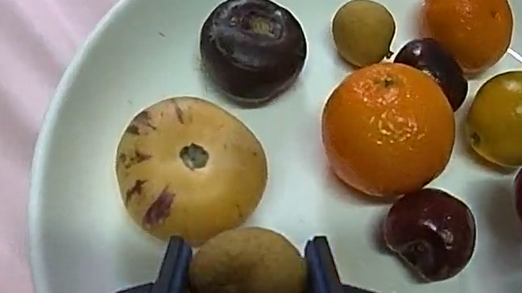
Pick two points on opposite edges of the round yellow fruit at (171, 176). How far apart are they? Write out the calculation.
Real span ≈ 4.4 cm
Edges: (122, 199), (255, 137)
Span in pixels = √((255 − 122)² + (199 − 137)²) = 147 px
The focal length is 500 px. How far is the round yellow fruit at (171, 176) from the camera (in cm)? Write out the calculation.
Depth = focal length × real span / span in pixels = 500 × 4.4 / 147 = 15.0 cm
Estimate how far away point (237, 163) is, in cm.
14.5
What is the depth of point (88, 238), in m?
0.141
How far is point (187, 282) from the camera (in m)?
0.113
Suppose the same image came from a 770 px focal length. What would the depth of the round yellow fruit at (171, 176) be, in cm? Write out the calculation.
Depth = focal length × real span / span in pixels = 770 × 4.4 / 147 = 23.0 cm
